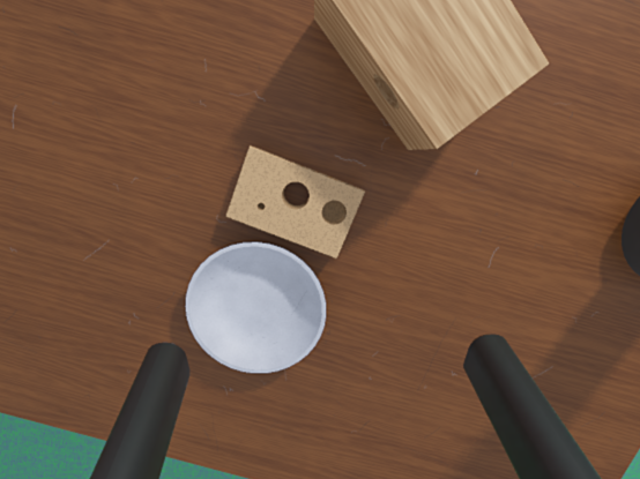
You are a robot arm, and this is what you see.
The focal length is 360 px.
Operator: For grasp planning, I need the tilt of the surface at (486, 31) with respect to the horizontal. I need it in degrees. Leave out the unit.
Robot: 0
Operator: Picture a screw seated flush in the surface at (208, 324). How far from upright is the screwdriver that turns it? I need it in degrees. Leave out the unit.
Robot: 47
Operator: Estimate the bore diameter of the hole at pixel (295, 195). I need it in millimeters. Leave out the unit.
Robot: 20
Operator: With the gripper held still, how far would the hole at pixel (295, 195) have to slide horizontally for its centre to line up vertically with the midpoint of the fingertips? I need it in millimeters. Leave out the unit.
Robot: 44
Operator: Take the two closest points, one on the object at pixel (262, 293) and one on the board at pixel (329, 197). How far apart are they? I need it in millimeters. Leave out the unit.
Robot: 8
